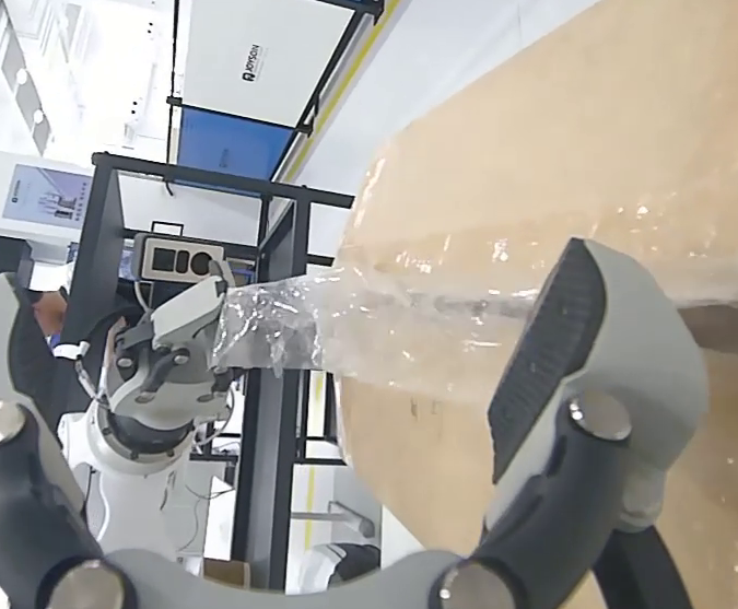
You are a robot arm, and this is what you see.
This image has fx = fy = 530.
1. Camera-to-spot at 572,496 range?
7.6 cm
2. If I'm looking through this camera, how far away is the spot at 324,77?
301.3 cm
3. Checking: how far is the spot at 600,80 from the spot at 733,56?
5.1 cm
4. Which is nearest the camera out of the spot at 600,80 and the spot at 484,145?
the spot at 600,80
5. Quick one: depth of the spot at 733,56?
13.5 cm
